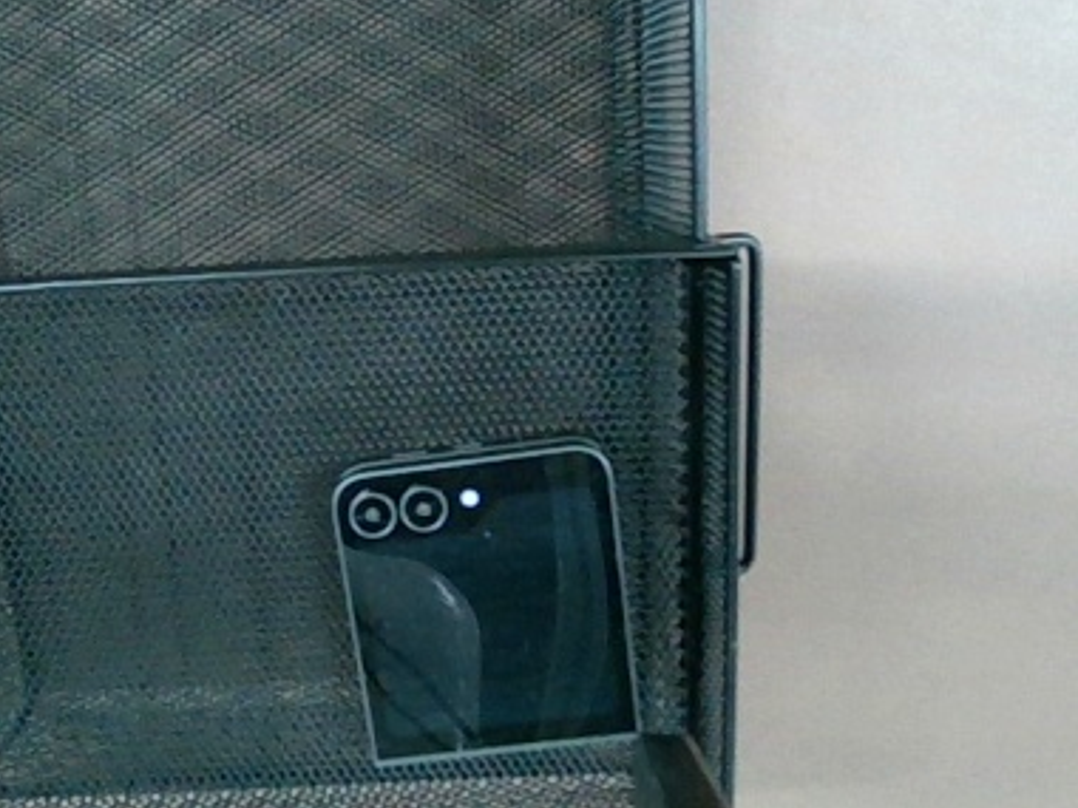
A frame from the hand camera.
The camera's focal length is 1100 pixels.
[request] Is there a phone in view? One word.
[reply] Yes
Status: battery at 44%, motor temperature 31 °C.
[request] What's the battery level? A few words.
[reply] 44%
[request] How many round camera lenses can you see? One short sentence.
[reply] There are two camera lenses.
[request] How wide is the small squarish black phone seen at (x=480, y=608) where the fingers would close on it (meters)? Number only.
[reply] 0.073
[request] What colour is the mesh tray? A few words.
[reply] Black or dark grey
